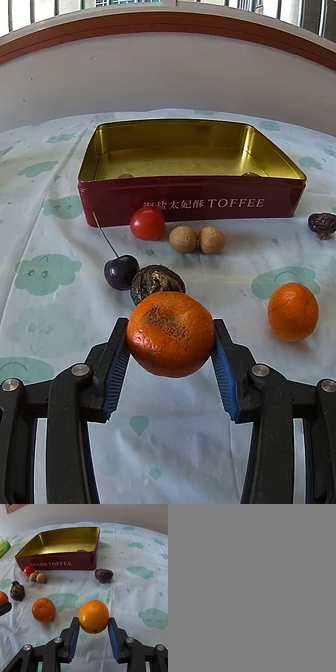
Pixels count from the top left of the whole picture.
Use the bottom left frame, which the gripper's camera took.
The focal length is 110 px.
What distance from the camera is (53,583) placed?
23.2 centimetres

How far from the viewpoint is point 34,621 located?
17.7 centimetres

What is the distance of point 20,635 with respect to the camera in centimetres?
15.9

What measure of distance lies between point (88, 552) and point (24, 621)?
19.2cm

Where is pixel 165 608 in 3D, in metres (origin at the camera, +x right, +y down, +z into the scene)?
(0.161, 0.038, 0.161)

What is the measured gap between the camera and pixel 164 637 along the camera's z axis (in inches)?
4.97

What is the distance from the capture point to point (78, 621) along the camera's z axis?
11.2 cm

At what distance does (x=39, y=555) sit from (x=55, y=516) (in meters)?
0.592

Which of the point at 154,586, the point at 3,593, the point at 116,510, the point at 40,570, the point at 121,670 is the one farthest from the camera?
the point at 116,510

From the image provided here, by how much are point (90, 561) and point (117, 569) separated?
0.069 m

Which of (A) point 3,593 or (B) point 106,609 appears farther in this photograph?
(A) point 3,593

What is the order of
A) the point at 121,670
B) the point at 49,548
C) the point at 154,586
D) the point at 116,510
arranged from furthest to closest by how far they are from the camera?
the point at 116,510 → the point at 49,548 → the point at 154,586 → the point at 121,670

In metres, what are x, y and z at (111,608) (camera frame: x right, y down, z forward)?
(0.048, 0.036, 0.178)

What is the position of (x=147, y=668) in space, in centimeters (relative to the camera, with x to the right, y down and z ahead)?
(9.5, 12.3, 10.1)

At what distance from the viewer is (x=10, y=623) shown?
0.575 ft

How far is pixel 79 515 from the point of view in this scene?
578 millimetres

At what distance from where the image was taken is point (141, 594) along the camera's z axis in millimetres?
188

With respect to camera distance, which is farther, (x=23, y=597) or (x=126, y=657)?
(x=23, y=597)

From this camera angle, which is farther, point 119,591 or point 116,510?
point 116,510

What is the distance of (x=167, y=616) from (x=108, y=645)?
0.127 m

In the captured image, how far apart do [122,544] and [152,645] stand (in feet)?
1.013

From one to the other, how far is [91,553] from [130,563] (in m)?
0.109

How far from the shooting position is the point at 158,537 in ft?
1.222
